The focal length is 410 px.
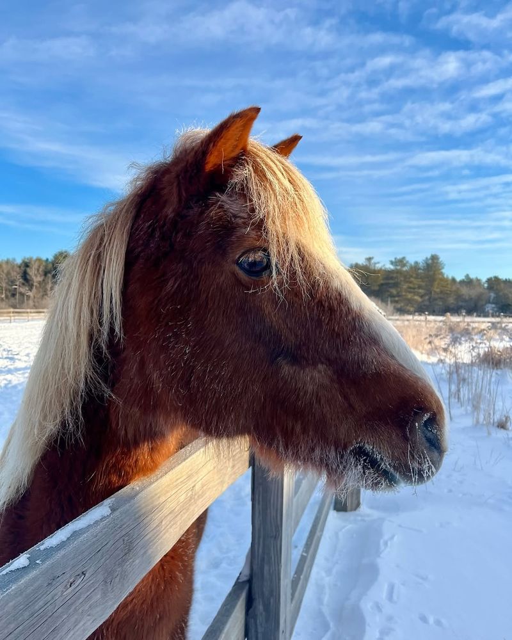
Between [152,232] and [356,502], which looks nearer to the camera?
[152,232]

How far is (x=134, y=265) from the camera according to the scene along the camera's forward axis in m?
1.53

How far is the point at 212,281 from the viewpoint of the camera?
1.43m

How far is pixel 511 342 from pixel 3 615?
15.2 metres

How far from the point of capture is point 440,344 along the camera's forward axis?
13438mm

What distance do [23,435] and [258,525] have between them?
1.48 m

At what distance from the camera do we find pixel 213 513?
4.90 m

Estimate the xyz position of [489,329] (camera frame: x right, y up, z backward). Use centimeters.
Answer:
(642, -26, -1140)

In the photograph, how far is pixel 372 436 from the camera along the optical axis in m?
1.31

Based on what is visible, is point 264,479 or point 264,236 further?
point 264,479

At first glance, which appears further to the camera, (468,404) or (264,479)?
(468,404)

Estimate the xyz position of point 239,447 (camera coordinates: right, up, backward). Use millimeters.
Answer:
(-66, -493, -1607)

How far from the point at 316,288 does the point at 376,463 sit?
1.99 feet

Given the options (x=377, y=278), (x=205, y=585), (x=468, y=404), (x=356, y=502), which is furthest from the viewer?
(x=377, y=278)

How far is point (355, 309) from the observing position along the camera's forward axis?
1.42 meters

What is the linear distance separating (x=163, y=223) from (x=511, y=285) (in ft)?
158

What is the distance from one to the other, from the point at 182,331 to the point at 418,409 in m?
0.82

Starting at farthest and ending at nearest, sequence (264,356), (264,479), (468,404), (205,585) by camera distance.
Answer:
(468,404)
(205,585)
(264,479)
(264,356)

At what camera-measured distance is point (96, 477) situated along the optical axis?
4.78 feet

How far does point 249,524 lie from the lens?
15.1ft

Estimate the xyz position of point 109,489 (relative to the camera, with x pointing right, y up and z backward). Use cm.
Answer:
(-52, -60, -146)

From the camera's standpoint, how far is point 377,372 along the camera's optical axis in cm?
132

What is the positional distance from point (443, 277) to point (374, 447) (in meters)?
48.1
